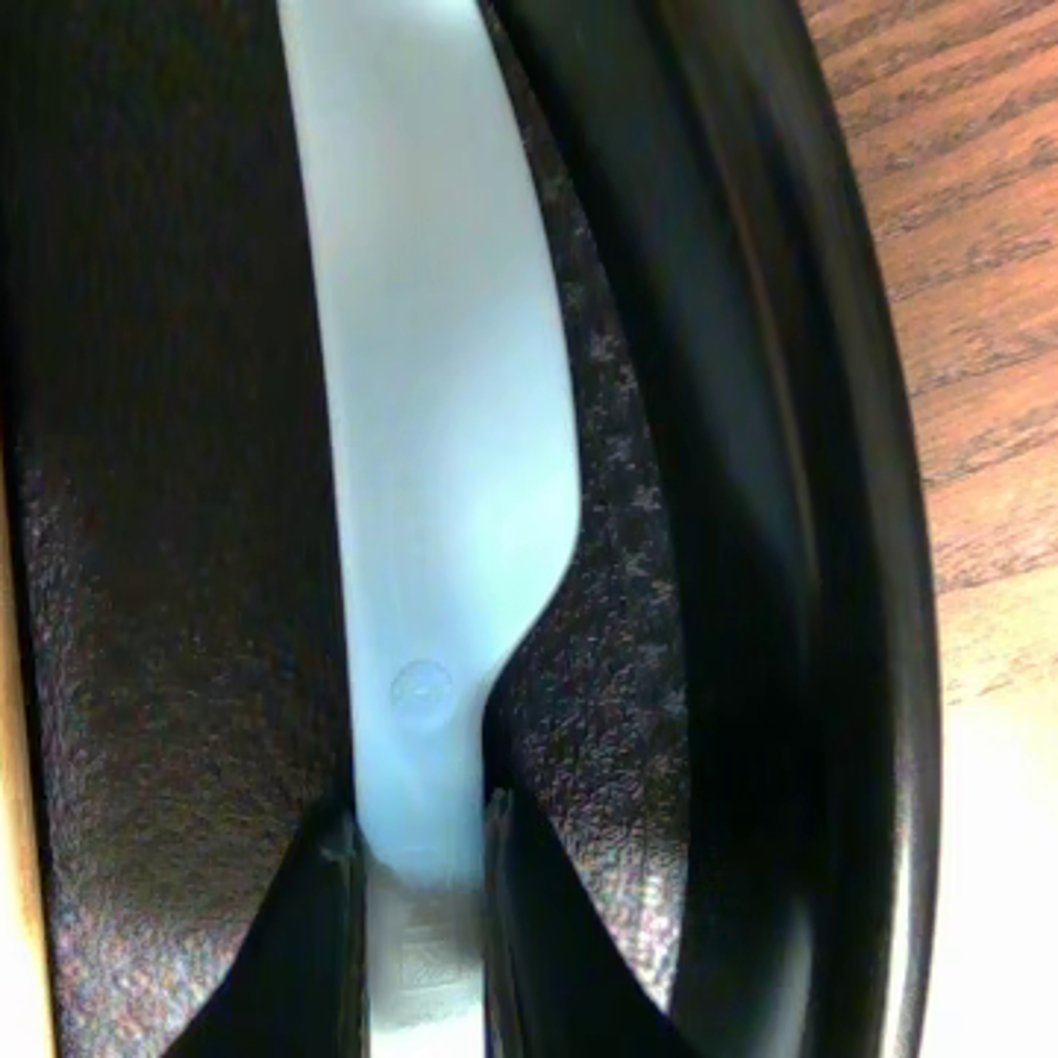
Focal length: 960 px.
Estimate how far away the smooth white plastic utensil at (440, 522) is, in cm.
8.5
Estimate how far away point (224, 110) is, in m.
0.08
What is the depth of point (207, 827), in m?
0.09
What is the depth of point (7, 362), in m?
0.09
